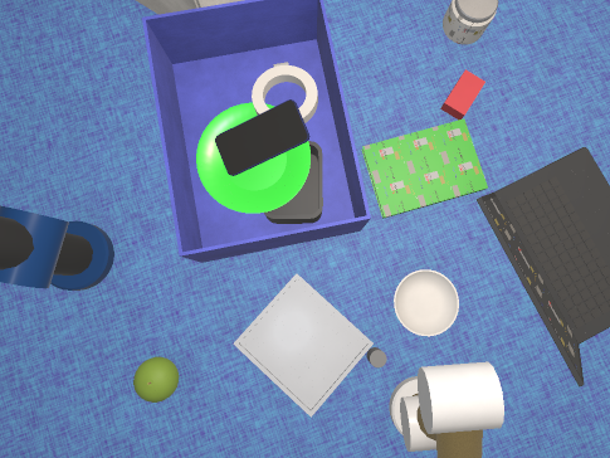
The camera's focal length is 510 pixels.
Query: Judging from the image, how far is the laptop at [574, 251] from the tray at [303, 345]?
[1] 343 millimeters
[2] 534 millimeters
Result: [2]
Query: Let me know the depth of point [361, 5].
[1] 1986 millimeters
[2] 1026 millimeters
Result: [2]
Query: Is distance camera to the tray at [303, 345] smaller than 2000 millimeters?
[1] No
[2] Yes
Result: [2]
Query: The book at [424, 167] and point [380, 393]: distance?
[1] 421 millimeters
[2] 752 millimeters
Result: [1]
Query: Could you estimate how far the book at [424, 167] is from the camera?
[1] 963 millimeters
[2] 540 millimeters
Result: [1]
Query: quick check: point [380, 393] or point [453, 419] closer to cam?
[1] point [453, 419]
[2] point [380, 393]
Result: [1]
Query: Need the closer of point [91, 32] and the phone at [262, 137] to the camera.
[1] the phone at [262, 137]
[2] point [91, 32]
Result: [1]
